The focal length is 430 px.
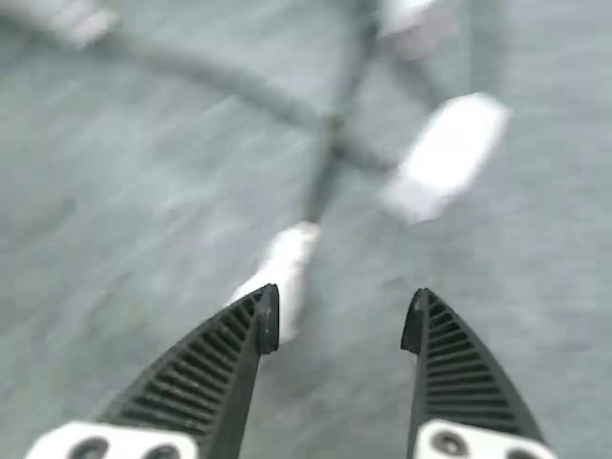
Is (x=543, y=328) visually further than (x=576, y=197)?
No

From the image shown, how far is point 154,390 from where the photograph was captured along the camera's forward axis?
8.6cm

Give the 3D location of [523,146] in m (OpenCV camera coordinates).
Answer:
(0.099, -0.040, 0.207)

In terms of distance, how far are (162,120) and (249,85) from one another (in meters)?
0.04

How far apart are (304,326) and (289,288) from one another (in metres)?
0.01

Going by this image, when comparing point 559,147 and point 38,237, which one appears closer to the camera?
point 38,237

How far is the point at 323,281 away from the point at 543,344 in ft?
0.32

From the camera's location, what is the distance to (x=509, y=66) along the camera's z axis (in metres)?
0.22

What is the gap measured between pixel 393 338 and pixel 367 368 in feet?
0.05

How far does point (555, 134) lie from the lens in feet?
0.71

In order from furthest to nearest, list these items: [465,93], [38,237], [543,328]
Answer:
[465,93] > [543,328] > [38,237]

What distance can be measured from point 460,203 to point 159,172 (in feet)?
0.41

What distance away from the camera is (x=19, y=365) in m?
0.13

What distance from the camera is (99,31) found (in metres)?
0.16

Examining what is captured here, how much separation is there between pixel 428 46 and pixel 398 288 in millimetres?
118

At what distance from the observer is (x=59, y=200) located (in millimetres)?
145

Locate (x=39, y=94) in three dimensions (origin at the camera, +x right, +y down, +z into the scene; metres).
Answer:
(-0.097, -0.048, 0.151)

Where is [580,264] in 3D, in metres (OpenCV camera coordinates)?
(0.121, 0.016, 0.198)

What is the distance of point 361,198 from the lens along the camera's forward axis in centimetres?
17.6

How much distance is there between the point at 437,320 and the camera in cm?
11.4

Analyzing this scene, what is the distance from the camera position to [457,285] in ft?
0.58

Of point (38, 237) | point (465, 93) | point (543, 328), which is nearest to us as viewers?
point (38, 237)

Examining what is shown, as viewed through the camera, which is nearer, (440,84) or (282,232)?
(282,232)
